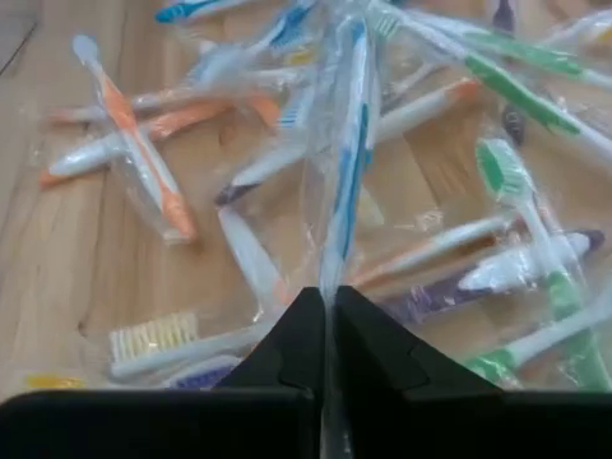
**Which has the larger depth value, the point at (143,310) or the point at (213,175)?**
The point at (213,175).

**Between the point at (165,151) and the point at (213,175), what's the distance? A rough figure will do.**
0.04 meters.

**Please tell me the depth of the point at (375,327) as seen from the camera. A rough figure will do.**
0.08 meters.

**Estimate the distance between the camera and the point at (140,160). A rough figure will do.**
0.21 meters.

